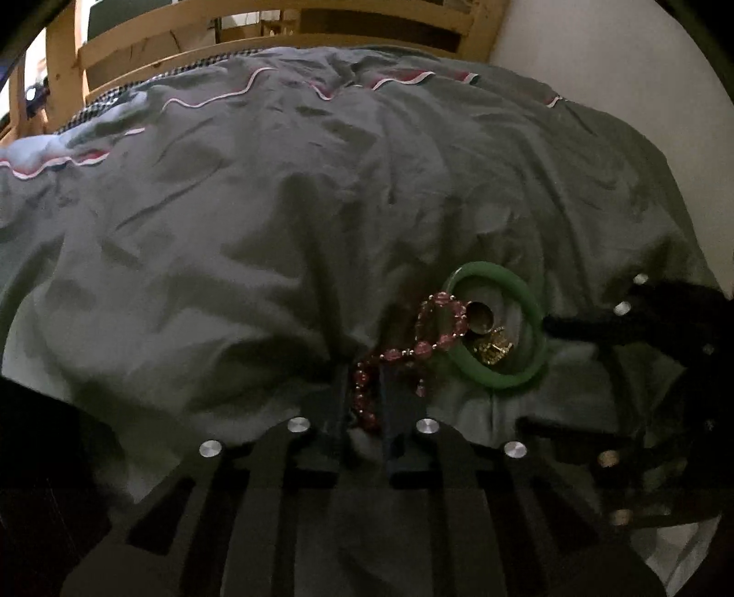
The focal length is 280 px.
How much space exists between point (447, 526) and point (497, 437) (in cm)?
8.2

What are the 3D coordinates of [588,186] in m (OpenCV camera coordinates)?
(0.186, -0.098, 0.164)

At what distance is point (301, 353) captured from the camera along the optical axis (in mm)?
89

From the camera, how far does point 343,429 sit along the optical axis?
7.7 centimetres

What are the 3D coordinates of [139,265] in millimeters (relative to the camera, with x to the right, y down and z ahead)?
(-97, -17, 93)

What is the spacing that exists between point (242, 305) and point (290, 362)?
0.02 meters

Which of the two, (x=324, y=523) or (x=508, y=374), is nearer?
(x=324, y=523)

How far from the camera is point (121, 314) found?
0.257ft

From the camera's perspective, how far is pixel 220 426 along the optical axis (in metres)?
0.07

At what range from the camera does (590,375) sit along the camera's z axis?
120 mm

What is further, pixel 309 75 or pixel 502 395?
pixel 309 75

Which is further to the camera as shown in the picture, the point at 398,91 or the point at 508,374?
the point at 398,91

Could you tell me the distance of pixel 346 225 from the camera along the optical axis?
120mm

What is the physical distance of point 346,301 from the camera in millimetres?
103

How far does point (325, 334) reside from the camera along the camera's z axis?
9.6cm

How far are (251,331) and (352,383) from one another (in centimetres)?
4.3

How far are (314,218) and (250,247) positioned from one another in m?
0.03
